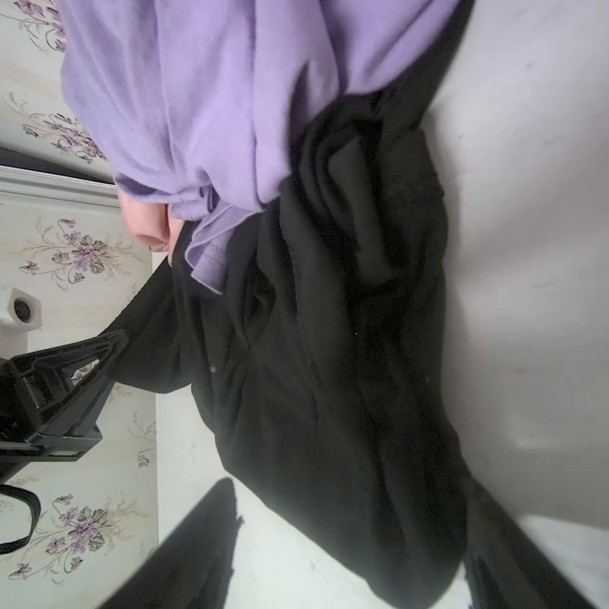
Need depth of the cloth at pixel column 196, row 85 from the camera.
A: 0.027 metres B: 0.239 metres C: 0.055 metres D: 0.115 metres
D
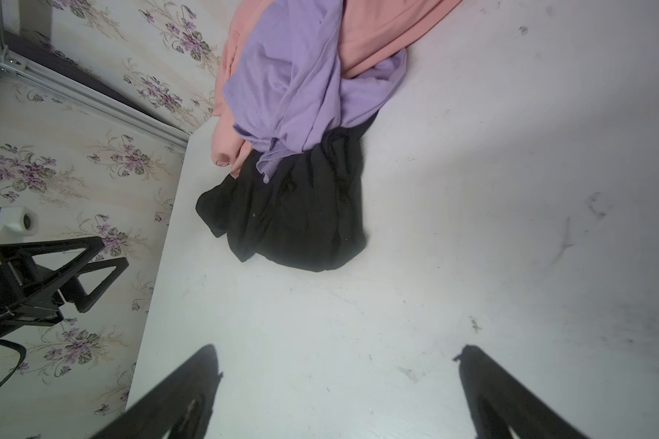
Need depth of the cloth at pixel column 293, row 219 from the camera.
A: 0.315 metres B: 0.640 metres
A
